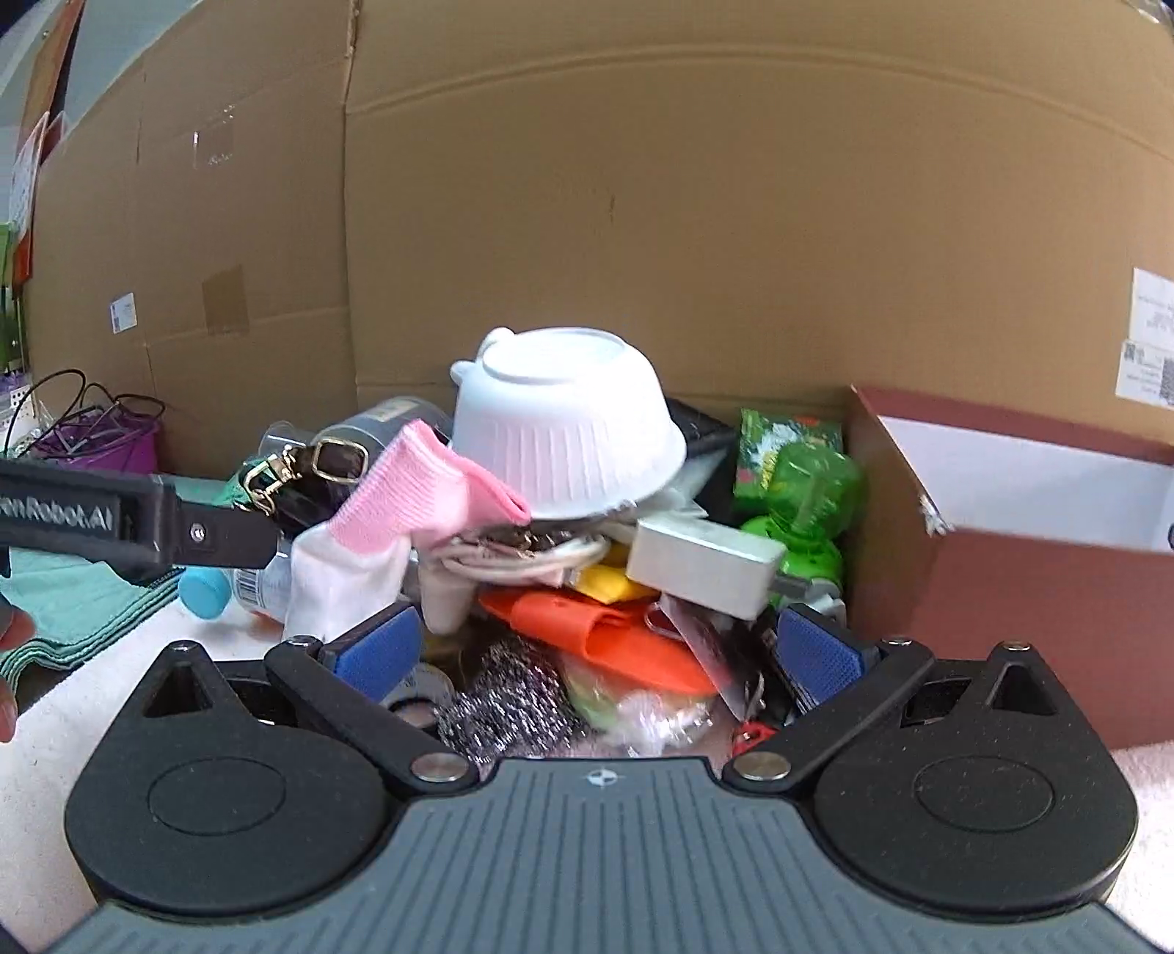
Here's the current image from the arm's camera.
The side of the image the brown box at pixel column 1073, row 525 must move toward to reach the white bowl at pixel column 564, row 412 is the left.
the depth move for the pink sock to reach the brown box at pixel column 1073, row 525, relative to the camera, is farther
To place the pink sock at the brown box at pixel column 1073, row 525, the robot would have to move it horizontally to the right in the image.
